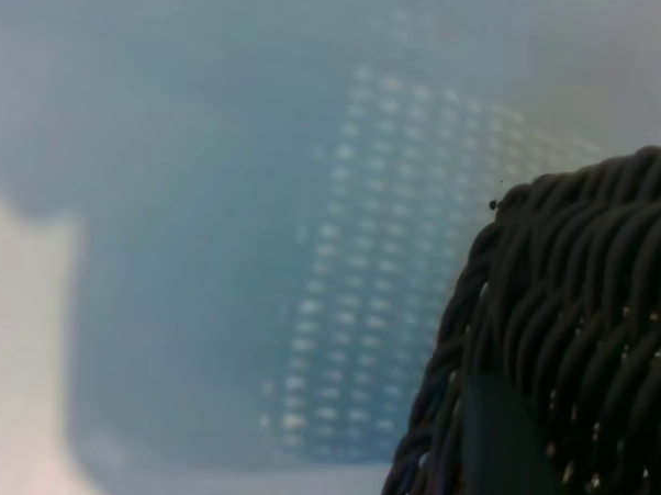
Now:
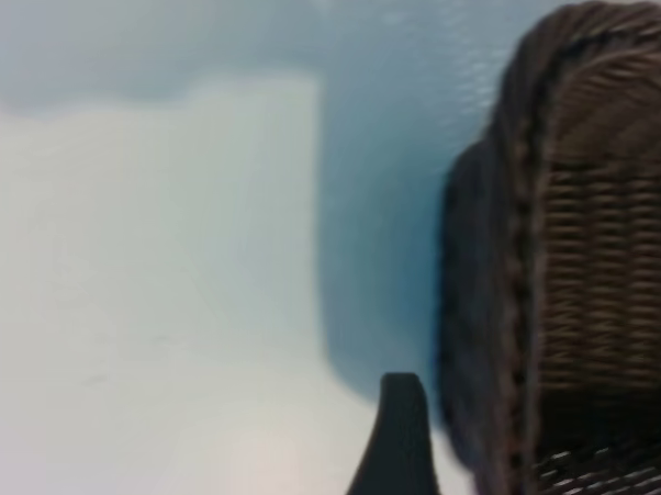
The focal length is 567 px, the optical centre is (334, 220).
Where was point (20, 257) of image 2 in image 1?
out of view
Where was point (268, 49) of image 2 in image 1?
out of view
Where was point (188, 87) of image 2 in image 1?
out of view
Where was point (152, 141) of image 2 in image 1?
out of view
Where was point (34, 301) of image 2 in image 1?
out of view
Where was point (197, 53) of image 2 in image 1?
out of view
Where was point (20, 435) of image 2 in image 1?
out of view
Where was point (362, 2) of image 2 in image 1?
out of view
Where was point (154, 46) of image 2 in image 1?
out of view
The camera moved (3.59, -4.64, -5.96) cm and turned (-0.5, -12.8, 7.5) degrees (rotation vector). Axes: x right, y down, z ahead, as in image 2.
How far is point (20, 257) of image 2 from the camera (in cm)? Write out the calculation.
Same point in image 1: out of view, so can't triangulate
Depth ≈ 22.1 cm
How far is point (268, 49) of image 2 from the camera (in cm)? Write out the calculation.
Same point in image 1: out of view, so can't triangulate
Depth ≈ 24.3 cm
